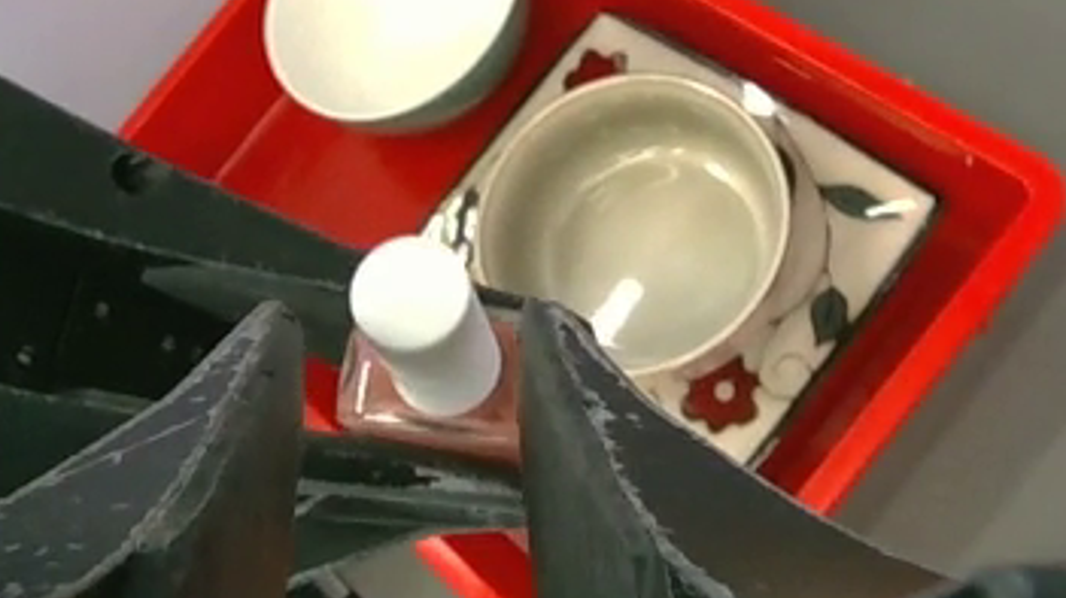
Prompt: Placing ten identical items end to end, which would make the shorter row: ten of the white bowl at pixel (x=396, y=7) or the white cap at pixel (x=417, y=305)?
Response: the white cap

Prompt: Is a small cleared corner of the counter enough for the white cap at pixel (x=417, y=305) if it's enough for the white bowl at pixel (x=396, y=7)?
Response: yes

